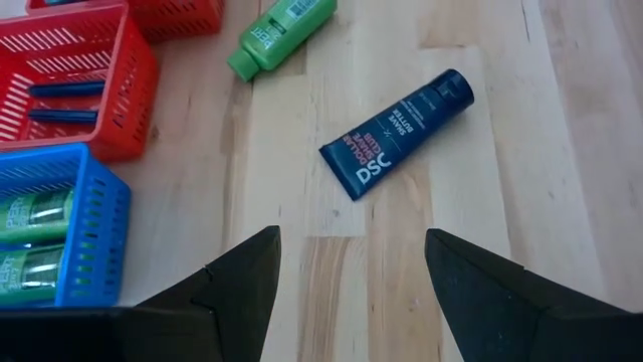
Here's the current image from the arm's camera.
<question>Numbering them 1 and 2 from the right in this photo, which gets number 1, the dark tube or the green bottle seen at [282, 35]?</question>
<answer>The dark tube.</answer>
<question>If the camera were centred on the green bottle seen at [282, 35] and should pan to centre the dark tube, which pan direction would be an error, left or right?</question>
<answer>Left.</answer>
